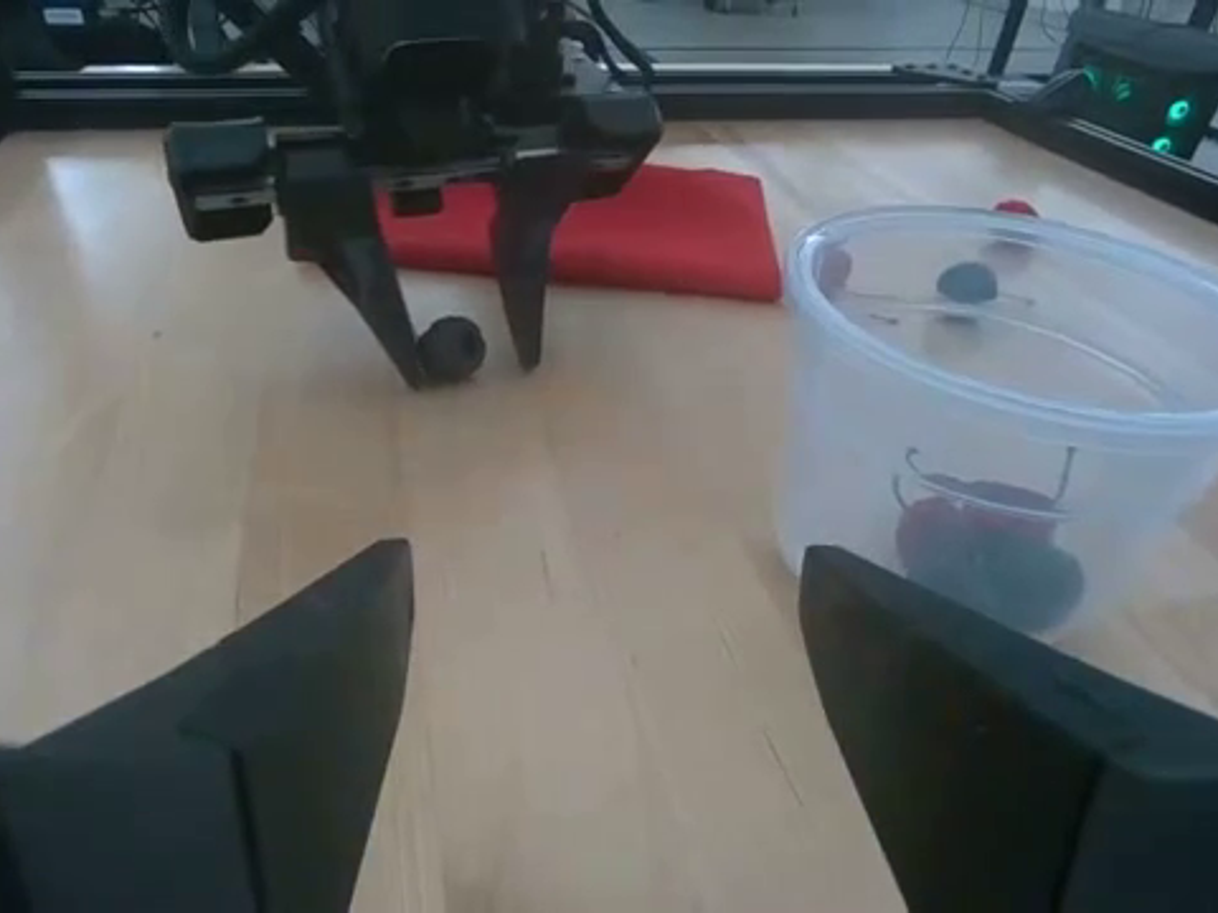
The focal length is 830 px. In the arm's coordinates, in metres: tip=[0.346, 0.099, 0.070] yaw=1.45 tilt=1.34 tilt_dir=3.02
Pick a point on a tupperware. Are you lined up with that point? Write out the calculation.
Tupperware: pixel (1036, 432)
Going straight down, the gripper lands: below the image
Error right in the image ≈ 0.086 m
Error up in the image ≈ 0.056 m
Image right, in the arm's axes = (cos(yaw), sin(yaw)) = (cos(1.45), sin(1.45)) = (0.121, 0.993)
Image up, in the arm's axes = (-sin(yaw), cos(yaw)) = (-0.993, 0.121)
Move = error right × image right + error up × image up = 0.086 × (0.121, 0.993) + 0.056 × (-0.993, 0.121) = (-0.045, 0.092) m
Goal = tip + move = (0.346, 0.099) + (-0.045, 0.092) = (0.301, 0.191) m
Distance to move = √((-0.045)² + 0.092²) = 0.102 m
Lined up (within 0.02 m)? 0.102 ≥ 0.02, so no
